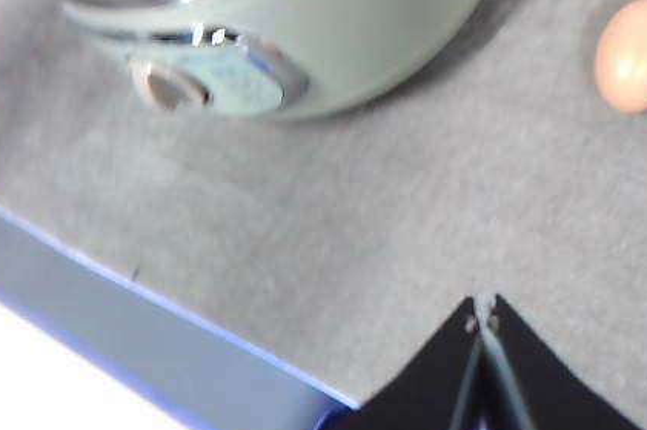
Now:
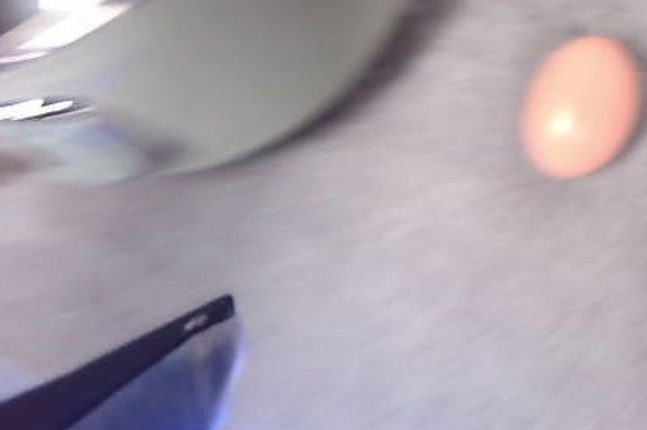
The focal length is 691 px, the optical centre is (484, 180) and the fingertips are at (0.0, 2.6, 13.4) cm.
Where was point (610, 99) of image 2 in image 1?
out of view
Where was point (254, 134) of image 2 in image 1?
[367, 79]
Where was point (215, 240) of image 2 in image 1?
[330, 177]
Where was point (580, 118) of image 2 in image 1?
[642, 64]
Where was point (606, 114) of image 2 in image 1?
out of view
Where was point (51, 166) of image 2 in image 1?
[194, 98]
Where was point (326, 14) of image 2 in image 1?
out of view
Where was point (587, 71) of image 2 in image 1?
out of view
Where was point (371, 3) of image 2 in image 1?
out of view
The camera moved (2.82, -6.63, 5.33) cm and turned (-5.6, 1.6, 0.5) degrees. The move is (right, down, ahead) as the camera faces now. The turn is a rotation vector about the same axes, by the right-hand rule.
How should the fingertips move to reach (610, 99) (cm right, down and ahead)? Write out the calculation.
In image 1: out of view, so can't triangulate
Depth ≈ 27.4 cm
Right of the camera = (x - centre x) · depth / focal length = (610 - 484) · 27.4 / 691 = 5.0 cm
Down from the camera = (y - centre y) · depth / focal length = (99 - 180) · 27.4 / 691 = -3.2 cm
From the fingertips = (right, down, depth) - fingertips = (5.0, -3.2, 27.4) - (0.0, 2.6, 13.4) = (5.0, -5.8, 14.0) cm
Between the fingers? no
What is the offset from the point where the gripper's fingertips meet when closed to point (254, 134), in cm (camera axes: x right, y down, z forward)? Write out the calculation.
In image 1: (367, 79)
Lens distortion: small
Without the rotation = (367, 79) rotated by (5.6, -1.6, -0.5) degrees = (343, 9)
Disparity in y = 9 - 134 = -125 px
Pixels from centre = 9 - 180 = -171 px
Depth = (focal length · move down - pixels from centre · move ahead) / disparity = (691 · (-6.63) - (-171) · 5.33) / (-125) = (-4581.33 - (-911.43)) / (-125) = -3669.9 / (-125) = 29.4 cm
Right of the camera = (x - centre x) · depth / focal length = (254 - 484) · 29.4 / 691 = -9.8 cm
Down from the camera = (y - centre y) · depth / focal length = (134 - 180) · 29.4 / 691 = -2.0 cm
From the fingertips = (right, down, depth) - fingertips = (-9.8, -2.0, 29.4) - (0.0, 2.6, 13.4) = (-9.8, -4.6, 16.0) cm
Between the fingers? no
